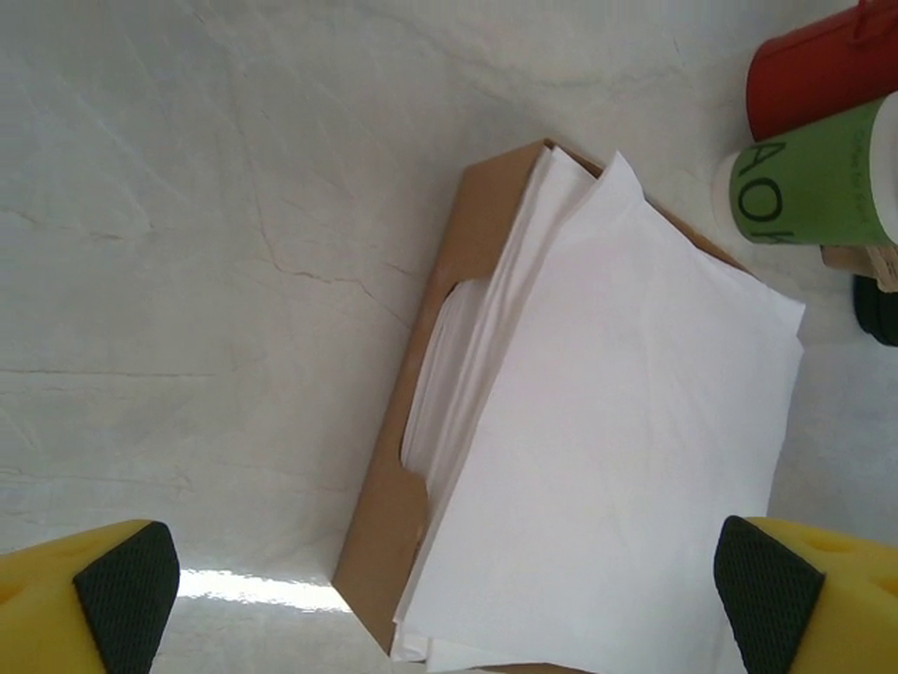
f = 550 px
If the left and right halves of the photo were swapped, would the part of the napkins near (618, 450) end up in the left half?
yes
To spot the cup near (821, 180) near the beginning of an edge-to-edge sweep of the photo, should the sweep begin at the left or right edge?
right
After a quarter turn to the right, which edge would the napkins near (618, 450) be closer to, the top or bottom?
bottom
